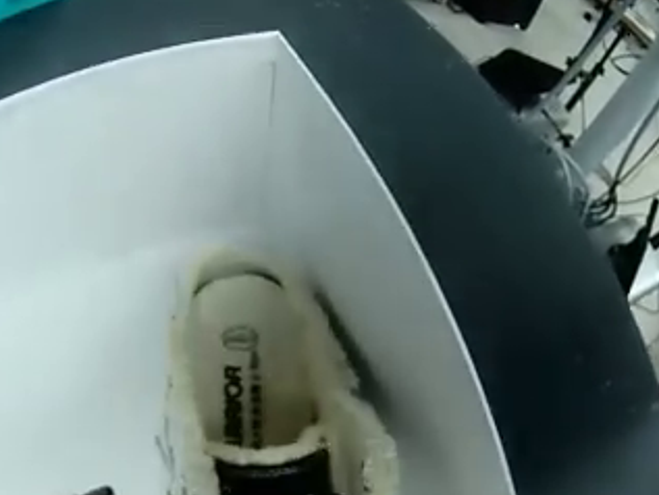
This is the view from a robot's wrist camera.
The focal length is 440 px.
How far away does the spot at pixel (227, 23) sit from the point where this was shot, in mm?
The depth is 402 mm.
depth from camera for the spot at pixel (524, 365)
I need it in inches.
Around 11.2 in.
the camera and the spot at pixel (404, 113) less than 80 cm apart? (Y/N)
Y
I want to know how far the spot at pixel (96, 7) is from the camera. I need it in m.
Roughly 0.398 m.
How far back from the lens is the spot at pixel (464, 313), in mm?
The depth is 290 mm.
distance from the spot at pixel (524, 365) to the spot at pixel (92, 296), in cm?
It's about 29.1 cm.
